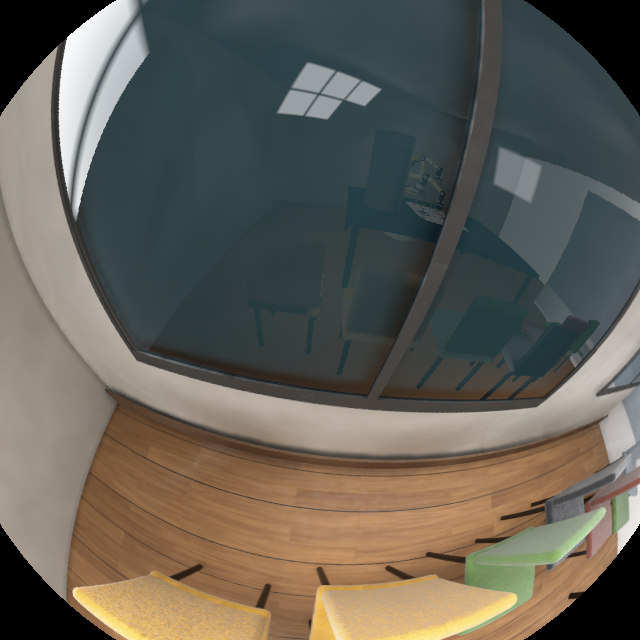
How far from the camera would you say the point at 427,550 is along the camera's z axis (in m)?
0.704

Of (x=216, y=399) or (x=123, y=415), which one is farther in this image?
(x=123, y=415)

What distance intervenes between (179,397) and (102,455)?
3.422 feet

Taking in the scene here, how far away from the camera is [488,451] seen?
3.533ft

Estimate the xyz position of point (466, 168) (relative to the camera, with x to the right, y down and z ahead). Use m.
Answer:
(0.162, -0.168, 0.177)

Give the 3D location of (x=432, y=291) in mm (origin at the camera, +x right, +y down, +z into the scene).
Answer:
(160, -40, 296)

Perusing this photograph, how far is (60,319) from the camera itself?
0.594 meters

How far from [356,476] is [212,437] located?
828mm

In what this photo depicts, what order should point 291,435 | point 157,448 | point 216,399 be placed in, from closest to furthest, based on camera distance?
point 216,399, point 291,435, point 157,448

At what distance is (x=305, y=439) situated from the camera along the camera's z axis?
90.6cm

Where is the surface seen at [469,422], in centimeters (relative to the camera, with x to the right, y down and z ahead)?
(58.2, 39.9, 69.6)

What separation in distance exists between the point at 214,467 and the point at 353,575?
0.984 meters

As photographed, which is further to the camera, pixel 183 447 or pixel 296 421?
pixel 183 447

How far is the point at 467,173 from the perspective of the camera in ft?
0.593

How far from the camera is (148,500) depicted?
0.753 meters

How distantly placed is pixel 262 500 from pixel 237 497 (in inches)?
5.45

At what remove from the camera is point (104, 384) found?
3.349 feet

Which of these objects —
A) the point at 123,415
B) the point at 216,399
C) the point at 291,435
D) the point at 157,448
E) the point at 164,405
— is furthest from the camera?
the point at 123,415

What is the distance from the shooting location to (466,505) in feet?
2.896

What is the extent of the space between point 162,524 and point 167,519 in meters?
0.053

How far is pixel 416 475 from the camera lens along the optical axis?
1.073 meters

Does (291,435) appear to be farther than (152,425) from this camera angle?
No

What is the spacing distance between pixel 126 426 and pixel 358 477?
60.89 inches
